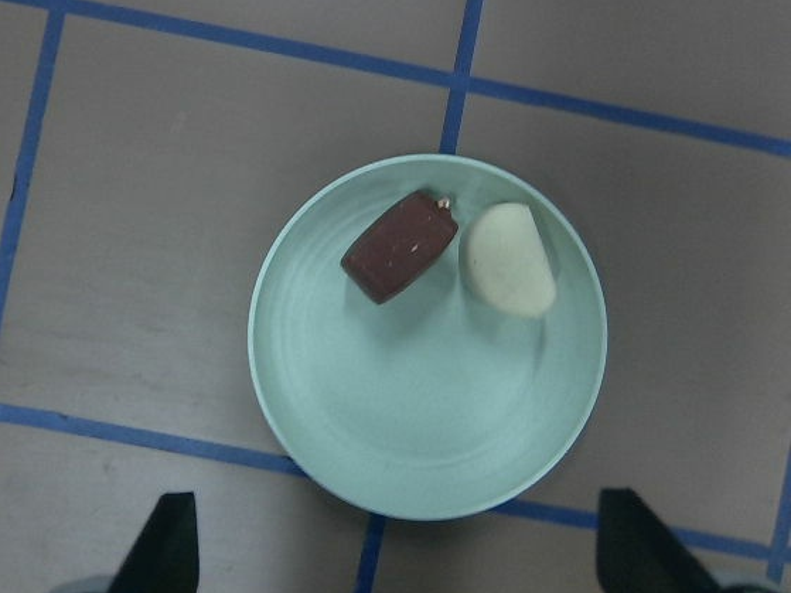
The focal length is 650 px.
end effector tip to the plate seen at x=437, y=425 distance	0.231 meters
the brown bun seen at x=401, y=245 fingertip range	0.198 meters
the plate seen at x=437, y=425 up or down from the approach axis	down
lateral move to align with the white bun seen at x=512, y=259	0.079 meters to the right
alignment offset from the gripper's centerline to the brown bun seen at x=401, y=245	0.019 meters to the right; 0.051 meters up
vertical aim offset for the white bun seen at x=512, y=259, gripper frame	0.043 meters up
